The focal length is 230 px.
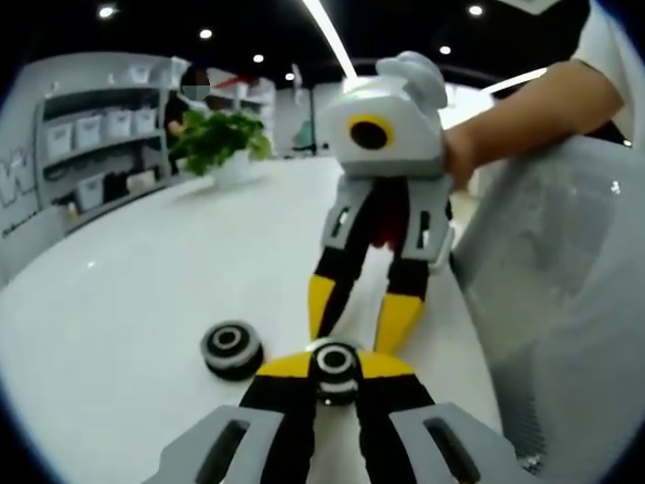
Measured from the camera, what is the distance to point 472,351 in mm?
129

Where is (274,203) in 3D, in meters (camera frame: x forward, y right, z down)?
(0.516, -0.110, -0.089)

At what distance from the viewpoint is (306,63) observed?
382.3 centimetres

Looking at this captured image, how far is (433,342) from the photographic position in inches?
5.69

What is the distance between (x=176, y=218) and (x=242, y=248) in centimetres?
29.4

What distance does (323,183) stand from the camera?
2.321 ft

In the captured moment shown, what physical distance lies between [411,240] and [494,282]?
0.458ft

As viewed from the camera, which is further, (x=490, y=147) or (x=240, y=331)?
(x=490, y=147)

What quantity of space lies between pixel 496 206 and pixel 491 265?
7.0cm

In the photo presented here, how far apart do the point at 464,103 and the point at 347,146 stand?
577.9cm

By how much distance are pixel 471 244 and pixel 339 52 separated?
4155 millimetres

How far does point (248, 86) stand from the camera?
3.295m

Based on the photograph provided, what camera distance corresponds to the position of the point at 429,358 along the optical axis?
13.2 cm

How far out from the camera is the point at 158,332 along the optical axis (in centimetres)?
15.5

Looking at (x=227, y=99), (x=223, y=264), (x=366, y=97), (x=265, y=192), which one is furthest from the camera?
(x=227, y=99)

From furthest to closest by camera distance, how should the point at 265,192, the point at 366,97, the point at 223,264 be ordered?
the point at 265,192 → the point at 223,264 → the point at 366,97

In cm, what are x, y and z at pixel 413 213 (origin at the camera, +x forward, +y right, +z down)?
(13.7, 5.8, -1.8)

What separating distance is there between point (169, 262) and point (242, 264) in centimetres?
12.0

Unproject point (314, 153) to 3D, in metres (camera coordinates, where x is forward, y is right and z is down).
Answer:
(2.025, -0.078, -0.820)

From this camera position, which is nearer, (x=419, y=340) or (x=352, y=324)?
(x=419, y=340)

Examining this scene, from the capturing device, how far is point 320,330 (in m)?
0.145

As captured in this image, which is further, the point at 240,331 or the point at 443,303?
the point at 443,303

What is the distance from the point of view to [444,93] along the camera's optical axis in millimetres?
107
